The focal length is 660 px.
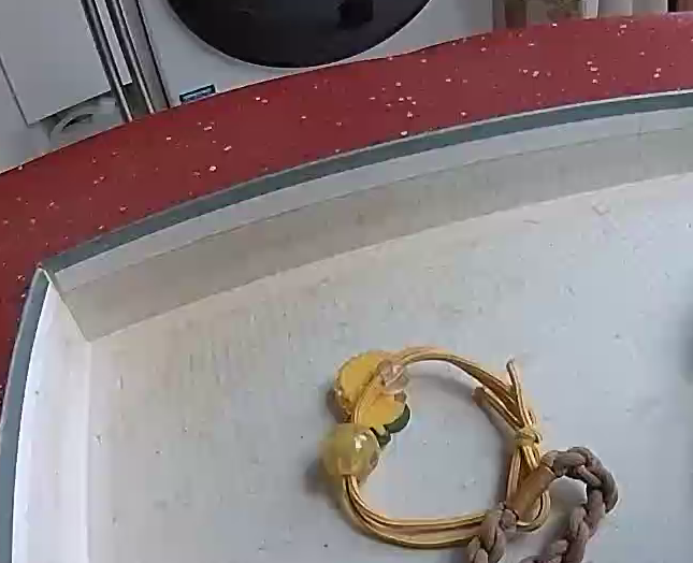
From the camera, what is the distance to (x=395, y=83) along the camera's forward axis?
0.316 m

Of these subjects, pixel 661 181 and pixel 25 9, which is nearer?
pixel 661 181

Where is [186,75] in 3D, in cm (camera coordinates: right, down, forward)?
(-29.1, -36.6, 111.5)

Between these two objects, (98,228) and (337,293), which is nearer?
(337,293)

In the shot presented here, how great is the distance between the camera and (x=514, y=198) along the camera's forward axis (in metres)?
0.217

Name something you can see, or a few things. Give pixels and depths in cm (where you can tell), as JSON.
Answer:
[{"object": "tray", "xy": [82, 502], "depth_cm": 16.5}, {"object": "braided rope bracelet", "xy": [544, 534]}]

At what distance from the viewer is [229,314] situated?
0.679ft

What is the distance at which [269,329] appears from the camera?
0.649 feet

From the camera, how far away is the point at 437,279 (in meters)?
0.199

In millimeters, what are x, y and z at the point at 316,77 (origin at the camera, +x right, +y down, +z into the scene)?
(-19, -106, 335)

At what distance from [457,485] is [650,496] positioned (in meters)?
0.045

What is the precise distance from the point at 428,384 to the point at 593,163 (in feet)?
0.336

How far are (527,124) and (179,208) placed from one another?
4.32 inches

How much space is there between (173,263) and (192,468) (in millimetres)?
67

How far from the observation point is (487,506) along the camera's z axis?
5.51 inches

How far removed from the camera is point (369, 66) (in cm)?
33.7

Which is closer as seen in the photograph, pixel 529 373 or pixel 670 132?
pixel 529 373

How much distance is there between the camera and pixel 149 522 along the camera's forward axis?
15.8cm
